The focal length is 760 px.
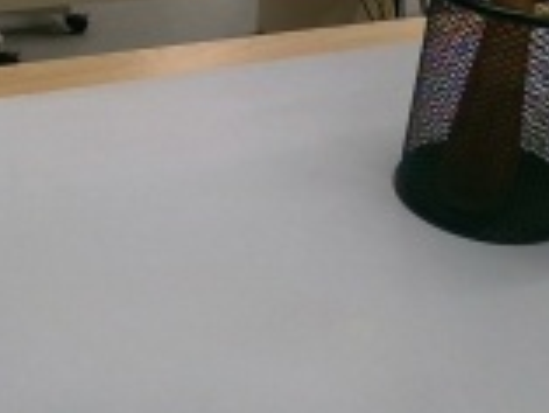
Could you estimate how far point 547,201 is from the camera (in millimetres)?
315

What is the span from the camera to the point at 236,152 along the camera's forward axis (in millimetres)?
372

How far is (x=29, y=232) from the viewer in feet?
0.990

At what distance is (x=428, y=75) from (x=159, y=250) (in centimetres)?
13.1

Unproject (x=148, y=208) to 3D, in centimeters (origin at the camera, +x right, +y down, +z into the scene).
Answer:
(-5.4, 0.1, 32.4)

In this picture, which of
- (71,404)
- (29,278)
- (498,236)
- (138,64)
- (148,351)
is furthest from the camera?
(138,64)

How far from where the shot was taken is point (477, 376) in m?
0.253

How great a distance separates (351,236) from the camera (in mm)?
318

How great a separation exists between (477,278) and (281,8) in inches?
75.09

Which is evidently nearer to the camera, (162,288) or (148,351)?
(148,351)

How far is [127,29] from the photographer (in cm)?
213.5

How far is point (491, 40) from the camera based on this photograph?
28.1 centimetres

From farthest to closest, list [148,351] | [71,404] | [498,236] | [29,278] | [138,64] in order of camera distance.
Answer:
[138,64] > [498,236] > [29,278] > [148,351] > [71,404]

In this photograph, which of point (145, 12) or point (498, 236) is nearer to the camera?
point (498, 236)

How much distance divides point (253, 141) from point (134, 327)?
150mm

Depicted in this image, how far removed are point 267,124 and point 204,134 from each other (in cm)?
3.5

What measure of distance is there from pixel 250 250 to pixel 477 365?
9.6 cm

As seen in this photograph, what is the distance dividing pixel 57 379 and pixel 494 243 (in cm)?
18.5

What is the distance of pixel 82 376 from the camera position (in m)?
0.238

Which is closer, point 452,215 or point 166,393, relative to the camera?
point 166,393

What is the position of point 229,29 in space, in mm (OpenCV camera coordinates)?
(-140, -528, 2257)

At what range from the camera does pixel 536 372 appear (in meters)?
0.256

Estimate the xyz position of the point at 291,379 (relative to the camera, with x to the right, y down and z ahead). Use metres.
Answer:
(0.005, 0.055, 0.245)
